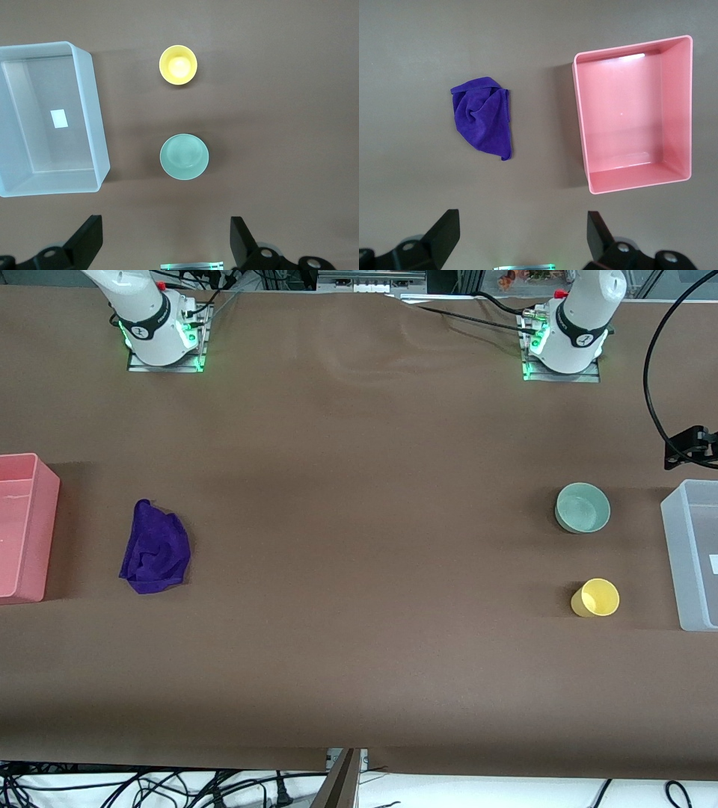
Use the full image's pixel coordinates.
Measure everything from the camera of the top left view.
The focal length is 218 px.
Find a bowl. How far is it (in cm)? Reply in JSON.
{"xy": [185, 156], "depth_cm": 57.9}
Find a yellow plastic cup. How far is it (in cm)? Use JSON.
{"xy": [178, 64], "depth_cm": 51.1}
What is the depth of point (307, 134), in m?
0.554
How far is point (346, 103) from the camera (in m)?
0.532
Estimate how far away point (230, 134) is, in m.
0.559
